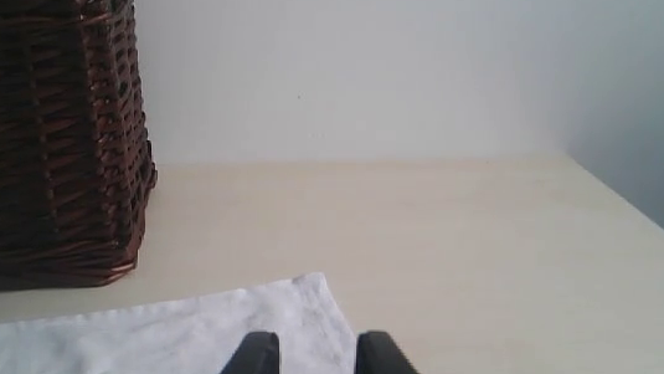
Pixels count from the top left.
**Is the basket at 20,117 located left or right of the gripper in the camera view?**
left

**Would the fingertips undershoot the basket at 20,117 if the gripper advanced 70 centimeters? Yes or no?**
no

